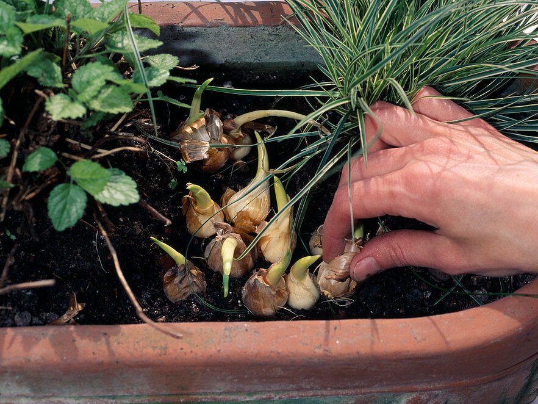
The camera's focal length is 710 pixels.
Q: What's the spatial distance between the bulb with brown papery skin at (x=249, y=197) and the round green leaf at (x=66, y=205) (cm)?
A: 13.8 cm
Q: Please verify whether the lens is less than 72 cm from the round green leaf at (x=66, y=205). Reply YES or NO.
A: YES
Q: Is distance camera to the bulb with brown papery skin at (x=249, y=197) smaller than 100 cm? Reply YES or NO.
A: YES
